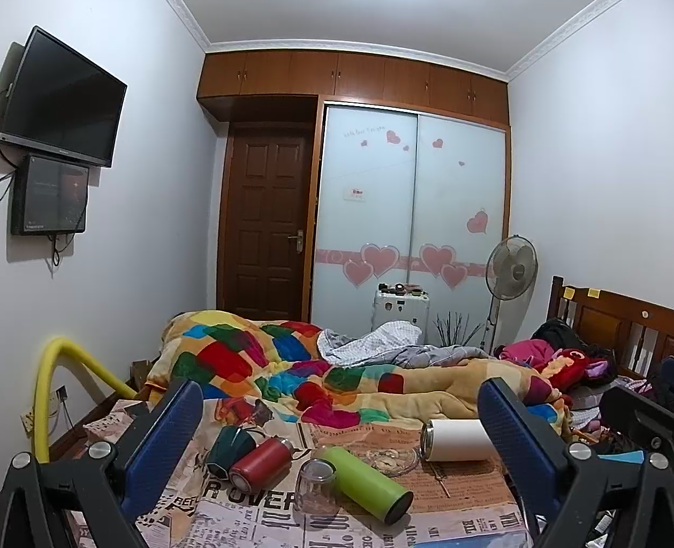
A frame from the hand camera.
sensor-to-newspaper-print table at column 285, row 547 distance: 0.335 meters
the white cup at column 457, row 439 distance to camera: 0.510 meters
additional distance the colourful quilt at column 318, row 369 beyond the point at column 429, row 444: 0.569 meters
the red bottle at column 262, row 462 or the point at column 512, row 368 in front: the red bottle at column 262, row 462
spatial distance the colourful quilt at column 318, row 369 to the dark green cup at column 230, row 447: 0.623 meters
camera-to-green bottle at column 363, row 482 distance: 0.424 meters
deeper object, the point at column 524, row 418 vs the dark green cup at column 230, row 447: the dark green cup at column 230, row 447
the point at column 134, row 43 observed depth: 1.202 meters
